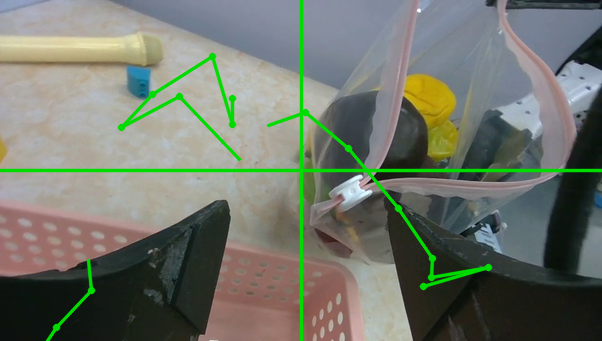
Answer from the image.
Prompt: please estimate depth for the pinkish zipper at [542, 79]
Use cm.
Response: 15.7 centimetres.

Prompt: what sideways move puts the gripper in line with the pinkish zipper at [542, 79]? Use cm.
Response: 12.2 centimetres to the right.

